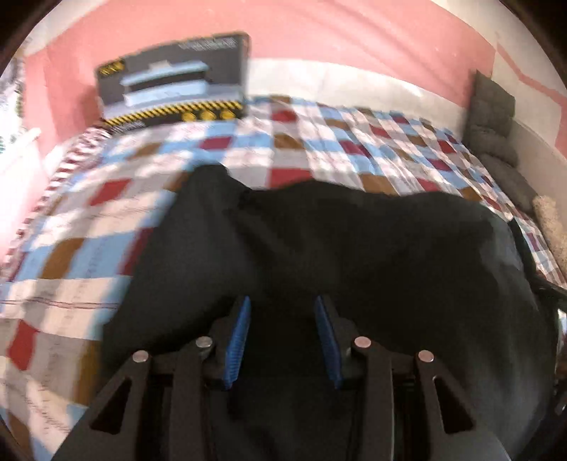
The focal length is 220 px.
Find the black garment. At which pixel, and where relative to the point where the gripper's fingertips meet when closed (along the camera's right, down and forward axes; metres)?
(353, 255), offset (0.054, -0.026, 0.024)

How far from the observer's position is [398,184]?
1.198ft

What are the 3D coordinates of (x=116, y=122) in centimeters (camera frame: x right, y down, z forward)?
(-47.9, -35.4, 42.4)

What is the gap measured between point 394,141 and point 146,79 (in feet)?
2.336

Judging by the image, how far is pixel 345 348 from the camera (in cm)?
7.6

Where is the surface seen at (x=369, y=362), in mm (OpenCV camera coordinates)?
(31, 42, 64)

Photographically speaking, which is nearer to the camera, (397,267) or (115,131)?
(397,267)

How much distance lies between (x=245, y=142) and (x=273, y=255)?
1.138 feet

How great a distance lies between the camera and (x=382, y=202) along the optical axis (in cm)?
17.2

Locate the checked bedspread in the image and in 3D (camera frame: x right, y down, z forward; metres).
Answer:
(318, 148), at (0.079, -0.201, 0.424)

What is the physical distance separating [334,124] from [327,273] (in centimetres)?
53.1

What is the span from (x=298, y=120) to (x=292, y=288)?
0.500 m

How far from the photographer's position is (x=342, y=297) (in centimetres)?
14.5

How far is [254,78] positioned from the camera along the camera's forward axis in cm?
56.4

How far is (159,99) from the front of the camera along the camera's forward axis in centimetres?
41.3

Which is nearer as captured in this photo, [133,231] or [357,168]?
[133,231]

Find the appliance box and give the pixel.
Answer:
(173, 91)

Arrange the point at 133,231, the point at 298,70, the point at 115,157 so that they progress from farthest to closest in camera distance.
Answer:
the point at 298,70 → the point at 115,157 → the point at 133,231

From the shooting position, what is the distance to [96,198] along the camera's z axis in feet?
0.883

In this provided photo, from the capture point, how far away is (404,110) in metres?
0.650
